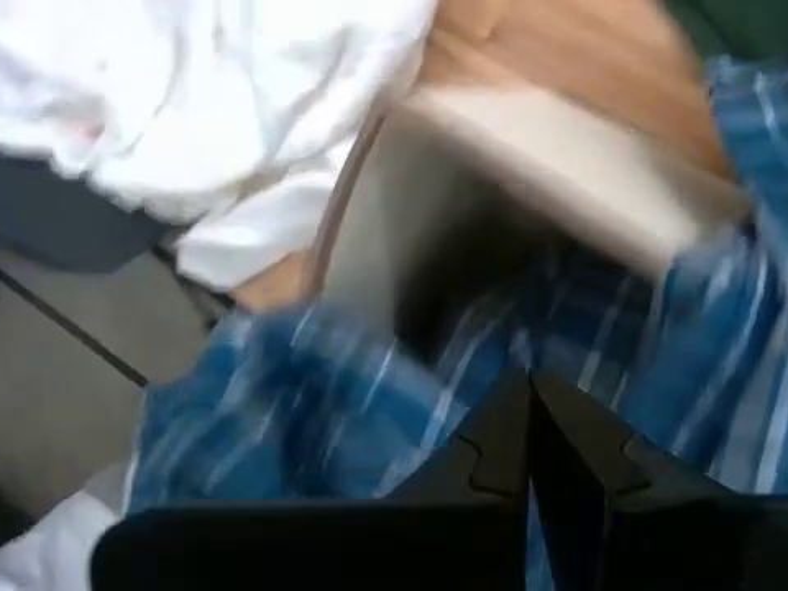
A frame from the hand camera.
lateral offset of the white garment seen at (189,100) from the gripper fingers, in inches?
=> 8.5 inches left.
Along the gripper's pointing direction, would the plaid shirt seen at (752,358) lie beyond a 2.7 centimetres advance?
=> Yes.
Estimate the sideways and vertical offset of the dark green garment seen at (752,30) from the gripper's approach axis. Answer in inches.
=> 5.7 inches right, 3.6 inches up.
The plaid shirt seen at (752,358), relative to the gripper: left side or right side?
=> Right.
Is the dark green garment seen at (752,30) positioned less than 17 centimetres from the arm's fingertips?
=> No.
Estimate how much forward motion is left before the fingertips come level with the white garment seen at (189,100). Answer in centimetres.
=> Roughly 30.7 centimetres.
